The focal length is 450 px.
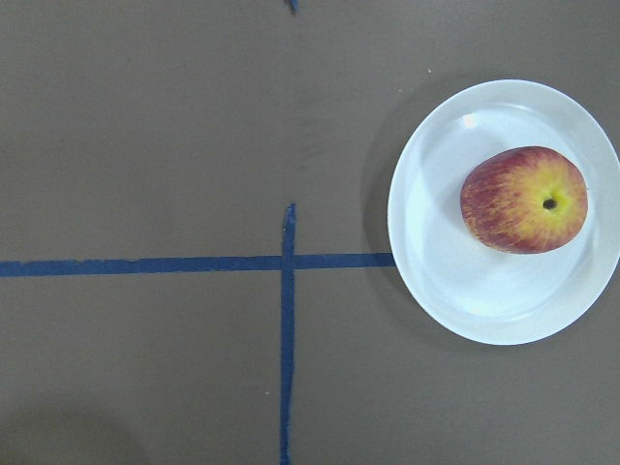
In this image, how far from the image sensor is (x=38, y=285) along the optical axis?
11.18 inches

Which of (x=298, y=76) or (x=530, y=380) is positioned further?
(x=530, y=380)

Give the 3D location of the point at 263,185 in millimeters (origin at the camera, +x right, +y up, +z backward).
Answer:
(-31, 34, -305)

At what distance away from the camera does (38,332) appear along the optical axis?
0.284 meters

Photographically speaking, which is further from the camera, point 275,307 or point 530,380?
point 530,380

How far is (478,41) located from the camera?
0.328 m

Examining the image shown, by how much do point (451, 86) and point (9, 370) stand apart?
1.155 ft

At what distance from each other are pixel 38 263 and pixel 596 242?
0.392m

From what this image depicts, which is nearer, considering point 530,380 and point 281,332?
point 281,332

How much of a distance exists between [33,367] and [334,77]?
0.898 feet

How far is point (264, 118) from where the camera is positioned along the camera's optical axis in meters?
0.304

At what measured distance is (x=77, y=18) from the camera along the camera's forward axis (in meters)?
0.283

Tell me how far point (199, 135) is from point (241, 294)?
0.110 metres

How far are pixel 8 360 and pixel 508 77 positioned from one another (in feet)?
1.286

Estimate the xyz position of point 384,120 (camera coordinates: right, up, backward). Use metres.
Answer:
(0.052, 0.081, -0.318)

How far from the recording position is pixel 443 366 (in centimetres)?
32.9

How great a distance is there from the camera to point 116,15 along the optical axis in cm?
28.7

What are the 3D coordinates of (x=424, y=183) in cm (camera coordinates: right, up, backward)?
(8.1, 3.7, -31.9)

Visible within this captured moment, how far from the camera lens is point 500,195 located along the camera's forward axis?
29.2cm

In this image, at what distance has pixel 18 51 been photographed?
279 millimetres

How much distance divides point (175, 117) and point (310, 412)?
8.63 inches
